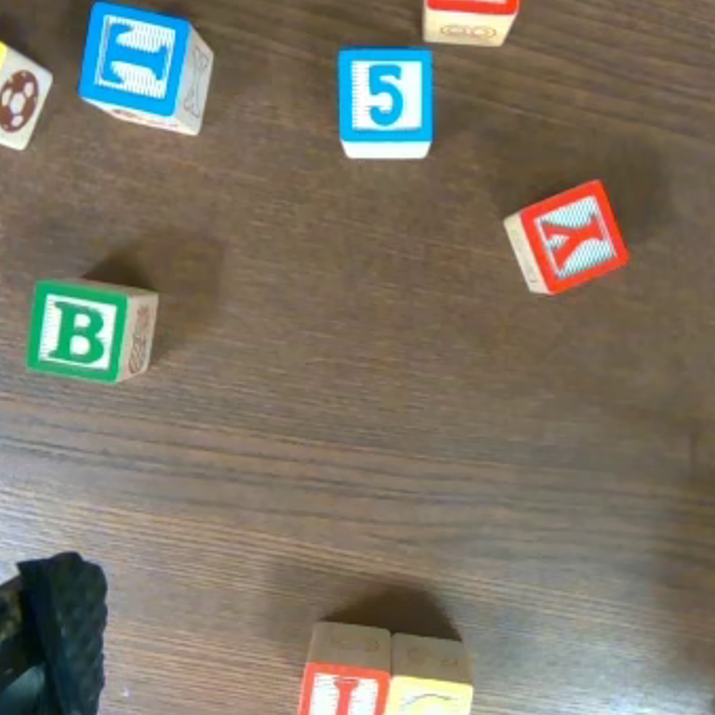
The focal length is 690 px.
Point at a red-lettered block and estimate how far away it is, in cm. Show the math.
Pixel: (564, 230)
Edges: (550, 198), (584, 282)
Apparent span = √((584 - 550)² + (282 - 198)²) = 91 px
True span ≈ 3.0 cm
Depth = focal length · true span / apparent span = 690 · 3.0 / 91 = 22.7 cm
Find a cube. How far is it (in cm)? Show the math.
Pixel: (148, 53)
Edges: (134, 120), (158, 15)
Apparent span = √((158 - 134)² + (120 - 15)²) = 108 px
True span ≈ 3.3 cm
Depth = focal length · true span / apparent span = 690 · 3.3 / 108 = 21.1 cm
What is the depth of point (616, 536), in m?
0.27
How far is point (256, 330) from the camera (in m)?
0.25
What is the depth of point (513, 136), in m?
0.25
